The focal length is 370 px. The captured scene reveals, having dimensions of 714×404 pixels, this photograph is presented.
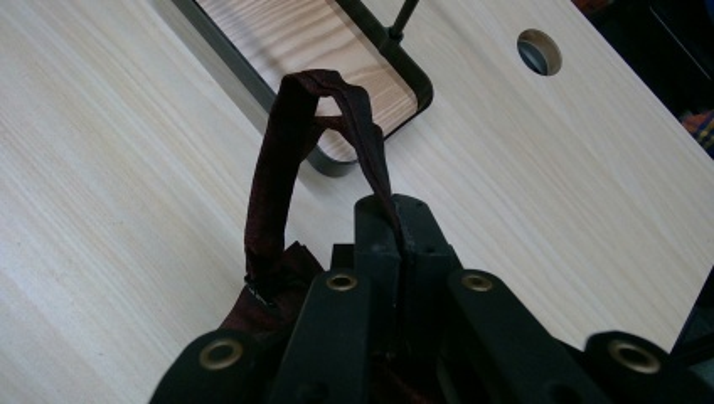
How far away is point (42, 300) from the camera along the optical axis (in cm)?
19.0

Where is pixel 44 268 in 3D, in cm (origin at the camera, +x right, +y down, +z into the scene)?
(-16.7, 3.6, 19.4)

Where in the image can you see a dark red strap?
[278,180]

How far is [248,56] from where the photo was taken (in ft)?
0.815

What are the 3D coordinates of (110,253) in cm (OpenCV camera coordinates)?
(-13.8, 2.9, 20.4)

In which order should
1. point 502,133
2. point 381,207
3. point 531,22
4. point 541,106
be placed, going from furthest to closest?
1. point 531,22
2. point 541,106
3. point 502,133
4. point 381,207

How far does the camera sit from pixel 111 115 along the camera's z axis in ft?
0.732

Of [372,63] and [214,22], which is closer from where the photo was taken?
[214,22]

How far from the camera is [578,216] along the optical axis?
0.304 m

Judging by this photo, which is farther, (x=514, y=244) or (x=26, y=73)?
(x=514, y=244)

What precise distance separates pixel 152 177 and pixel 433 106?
20.8 cm

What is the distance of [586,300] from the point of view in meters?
0.286

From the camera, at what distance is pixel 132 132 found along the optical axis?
224 millimetres

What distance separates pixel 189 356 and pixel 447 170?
247 millimetres

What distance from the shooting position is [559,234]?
294 millimetres

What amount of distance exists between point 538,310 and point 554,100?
189 mm

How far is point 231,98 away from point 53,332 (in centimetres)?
16.6

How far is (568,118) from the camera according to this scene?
0.330 meters
